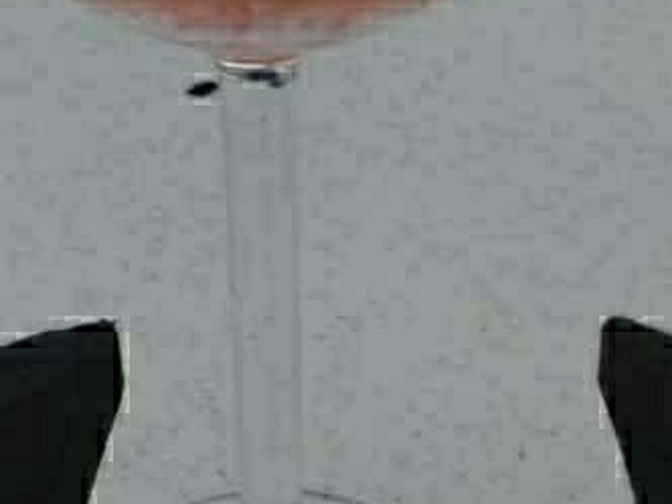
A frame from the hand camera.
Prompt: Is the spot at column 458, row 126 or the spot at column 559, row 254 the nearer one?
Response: spot at column 559, row 254

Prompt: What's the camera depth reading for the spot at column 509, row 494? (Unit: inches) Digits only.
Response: 9.5

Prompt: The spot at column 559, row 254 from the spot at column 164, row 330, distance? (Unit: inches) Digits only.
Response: 3.6

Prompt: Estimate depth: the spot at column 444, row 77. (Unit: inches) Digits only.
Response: 14.8

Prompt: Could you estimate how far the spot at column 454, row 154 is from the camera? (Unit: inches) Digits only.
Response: 13.4

